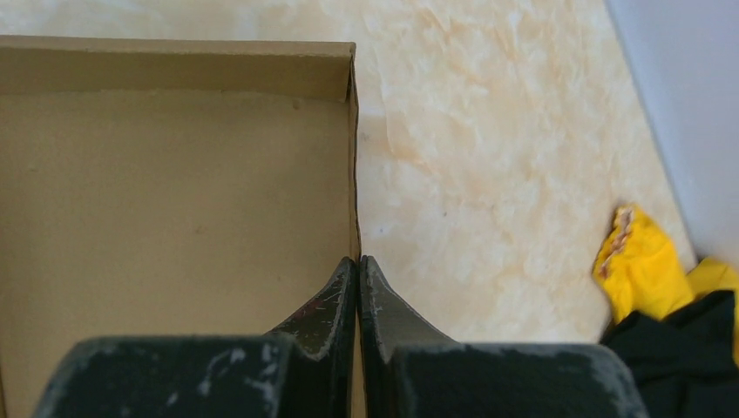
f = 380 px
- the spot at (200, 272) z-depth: 7.3 inches
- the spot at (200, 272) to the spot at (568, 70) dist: 13.0 inches
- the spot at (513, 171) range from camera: 12.3 inches
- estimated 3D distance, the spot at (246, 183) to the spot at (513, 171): 8.8 inches
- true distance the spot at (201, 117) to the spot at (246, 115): 0.8 inches
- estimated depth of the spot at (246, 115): 6.8 inches
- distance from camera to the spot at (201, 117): 6.7 inches
